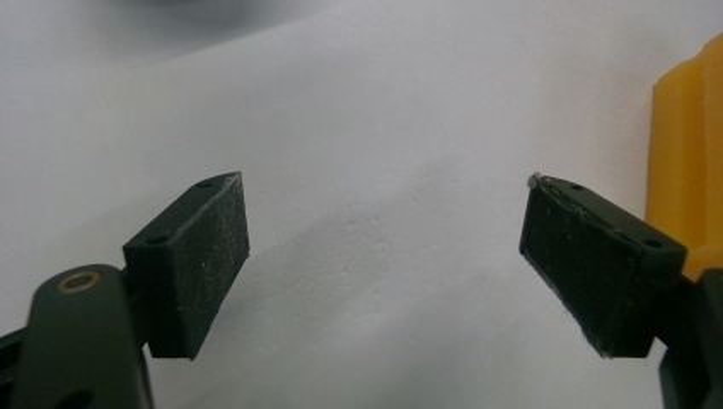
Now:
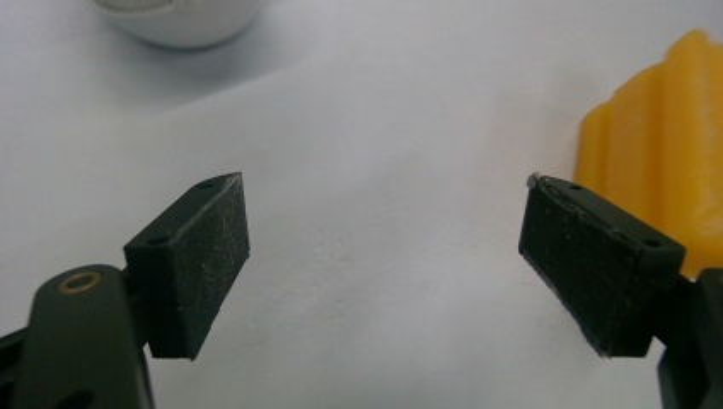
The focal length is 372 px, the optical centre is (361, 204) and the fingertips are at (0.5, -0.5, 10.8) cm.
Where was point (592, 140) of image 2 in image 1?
[673, 107]
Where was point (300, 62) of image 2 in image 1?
[322, 13]
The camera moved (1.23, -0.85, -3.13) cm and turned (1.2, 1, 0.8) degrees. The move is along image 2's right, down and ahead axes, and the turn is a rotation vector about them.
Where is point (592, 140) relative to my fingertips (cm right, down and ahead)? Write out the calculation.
In image 1: (673, 107)
Lens distortion: small
Without the rotation = (673, 107) rotated by (-1.2, -1, -0.8) degrees = (659, 112)
Parallax in x = 659 - 592 = 67 px
Pixels from centre = 659 - 361 = 298 px
Depth = (focal length × move right - pixels from centre × move ahead) / parallax = (372 × 1.23 - 298 × (-3.13)) / 67 = (457.56 - (-932.74)) / 67 = 1390.3 / 67 = 20.8 cm
Right of the camera ≈ 13.1 cm
Down from the camera ≈ -3.6 cm
From the fingertips = (right, down, depth) - fingertips = (13.1, -3.6, 20.8) - (0.5, -0.5, 10.8) = (12.6, -3.1, 10.0) cm
Between the fingers? no
